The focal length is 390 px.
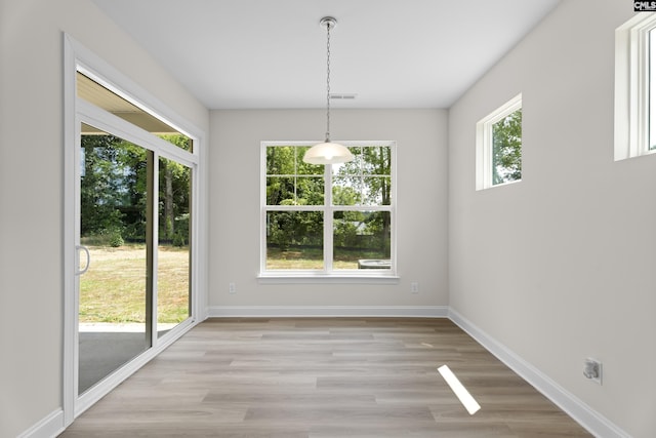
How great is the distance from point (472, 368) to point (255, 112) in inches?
149

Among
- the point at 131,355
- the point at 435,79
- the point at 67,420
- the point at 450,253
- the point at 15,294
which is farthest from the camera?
the point at 450,253

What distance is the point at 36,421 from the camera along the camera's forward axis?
6.85ft

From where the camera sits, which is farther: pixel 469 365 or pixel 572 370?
pixel 469 365

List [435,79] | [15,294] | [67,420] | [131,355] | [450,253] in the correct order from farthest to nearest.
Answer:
[450,253] > [435,79] > [131,355] > [67,420] > [15,294]

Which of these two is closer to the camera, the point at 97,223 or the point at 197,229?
the point at 97,223

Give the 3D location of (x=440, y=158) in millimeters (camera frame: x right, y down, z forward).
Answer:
(1435, -773, 5039)

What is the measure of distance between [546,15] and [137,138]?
3.22 m

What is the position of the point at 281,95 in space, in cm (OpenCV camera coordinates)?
(-53, -140, 448)

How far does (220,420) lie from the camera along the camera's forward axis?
2.41 m

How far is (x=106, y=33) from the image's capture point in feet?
8.93

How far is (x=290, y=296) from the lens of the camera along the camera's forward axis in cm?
506

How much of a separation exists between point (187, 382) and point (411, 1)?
10.3 ft

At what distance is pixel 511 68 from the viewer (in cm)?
333

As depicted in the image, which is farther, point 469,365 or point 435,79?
point 435,79

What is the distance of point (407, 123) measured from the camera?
502 cm

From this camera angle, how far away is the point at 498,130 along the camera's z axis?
3.83 metres

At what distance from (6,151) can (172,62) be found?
198 cm

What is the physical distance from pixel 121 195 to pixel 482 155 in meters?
3.41

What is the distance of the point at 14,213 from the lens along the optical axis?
195 cm

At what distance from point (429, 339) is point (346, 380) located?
140 cm

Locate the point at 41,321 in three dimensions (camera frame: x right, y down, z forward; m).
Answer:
(-1.55, 0.55, 2.13)

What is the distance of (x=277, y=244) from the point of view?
5.16 m
